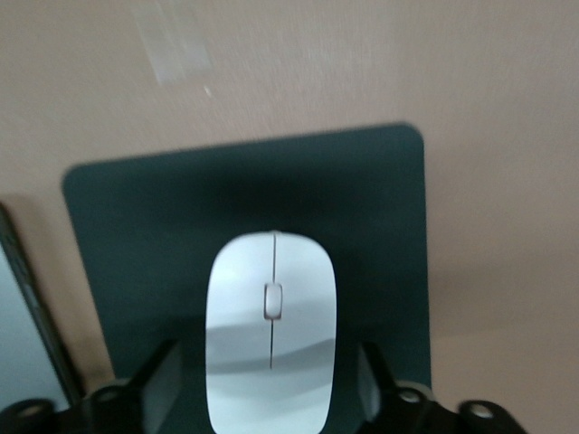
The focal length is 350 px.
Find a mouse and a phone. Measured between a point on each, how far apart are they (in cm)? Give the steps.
Mouse: at (270, 314), depth ≈ 15.6 cm
Phone: at (37, 368), depth ≈ 16.1 cm
Difference in the image plane ≈ 11.1 cm
Depth difference = 16.1 - 15.6 = 0.5 cm
Distance = sqrt(difference in the image plane^2 + depth difference^2) = sqrt(11.1^2 + 0.5^2) = 11.1 cm
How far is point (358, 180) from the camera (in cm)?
16.1
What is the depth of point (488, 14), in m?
0.150
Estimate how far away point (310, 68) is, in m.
0.150
